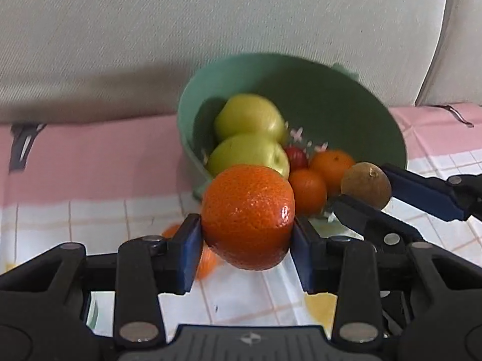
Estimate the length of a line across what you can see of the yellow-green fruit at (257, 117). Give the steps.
Real span: about 6.1 cm
Edges: (216, 117), (283, 118)
Apparent span = sqrt((283 - 216)^2 + (118 - 117)^2) = 67 px
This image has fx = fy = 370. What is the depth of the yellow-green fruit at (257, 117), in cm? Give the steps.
Depth = focal length * real span / apparent span = 370 * 6.1 / 67 = 33.7 cm
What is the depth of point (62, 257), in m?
0.09
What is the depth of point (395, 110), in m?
0.48
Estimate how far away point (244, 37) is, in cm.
38.6
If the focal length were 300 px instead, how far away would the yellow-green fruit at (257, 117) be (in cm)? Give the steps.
Depth = focal length * real span / apparent span = 300 * 6.1 / 67 = 27.3 cm
